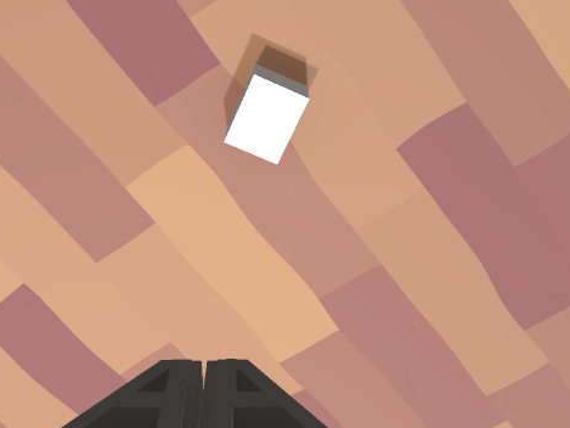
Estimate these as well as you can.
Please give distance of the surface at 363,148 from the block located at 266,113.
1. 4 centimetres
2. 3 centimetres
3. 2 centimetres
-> 1
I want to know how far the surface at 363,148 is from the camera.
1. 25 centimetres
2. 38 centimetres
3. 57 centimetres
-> 1
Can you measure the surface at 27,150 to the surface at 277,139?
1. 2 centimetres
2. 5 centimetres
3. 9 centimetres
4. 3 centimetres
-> 3
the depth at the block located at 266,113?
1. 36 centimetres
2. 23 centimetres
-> 2
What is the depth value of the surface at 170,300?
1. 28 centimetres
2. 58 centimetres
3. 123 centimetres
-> 1
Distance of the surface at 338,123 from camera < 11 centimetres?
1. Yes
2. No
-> 2
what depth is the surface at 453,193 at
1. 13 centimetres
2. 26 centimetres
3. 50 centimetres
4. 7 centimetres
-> 2
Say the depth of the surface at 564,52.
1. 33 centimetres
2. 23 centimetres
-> 2
